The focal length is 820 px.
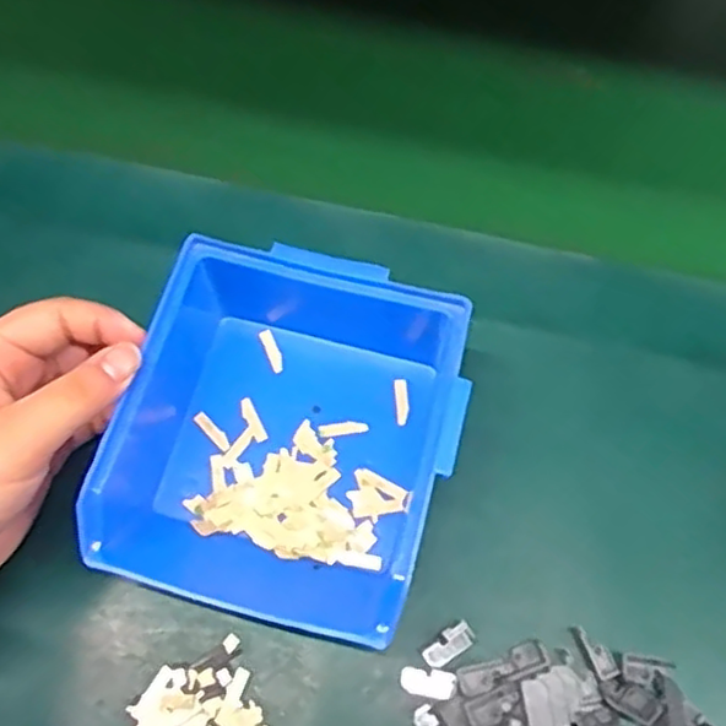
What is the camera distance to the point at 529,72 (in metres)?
0.47

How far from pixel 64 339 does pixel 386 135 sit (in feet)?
0.71

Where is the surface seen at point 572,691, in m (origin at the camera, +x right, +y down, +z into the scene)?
(0.081, 0.127, 0.322)

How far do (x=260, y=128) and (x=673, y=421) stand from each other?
0.26m

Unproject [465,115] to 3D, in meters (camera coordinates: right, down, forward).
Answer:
(0.058, -0.139, 0.461)

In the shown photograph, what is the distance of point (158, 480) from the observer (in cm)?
36.0

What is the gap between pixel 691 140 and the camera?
1.538 feet

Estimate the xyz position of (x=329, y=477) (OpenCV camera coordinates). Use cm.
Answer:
(-1.5, 5.0, 36.1)

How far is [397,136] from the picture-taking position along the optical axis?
1.469 ft

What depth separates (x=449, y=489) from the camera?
0.36m

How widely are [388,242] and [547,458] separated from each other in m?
0.13

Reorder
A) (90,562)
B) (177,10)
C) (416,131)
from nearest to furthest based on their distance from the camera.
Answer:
1. (90,562)
2. (416,131)
3. (177,10)

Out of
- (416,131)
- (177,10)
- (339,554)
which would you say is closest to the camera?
(339,554)

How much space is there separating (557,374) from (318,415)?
0.368 feet

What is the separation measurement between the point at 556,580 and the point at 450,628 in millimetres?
51

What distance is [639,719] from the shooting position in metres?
0.32

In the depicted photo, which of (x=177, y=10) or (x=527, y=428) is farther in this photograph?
(x=177, y=10)

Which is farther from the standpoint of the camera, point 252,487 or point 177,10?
point 177,10

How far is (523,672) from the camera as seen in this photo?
325 millimetres

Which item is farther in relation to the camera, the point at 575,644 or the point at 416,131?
the point at 416,131

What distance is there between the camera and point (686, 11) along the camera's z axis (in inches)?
24.05

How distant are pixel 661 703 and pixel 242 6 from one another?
1.585 ft

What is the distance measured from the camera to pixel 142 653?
33.7 centimetres
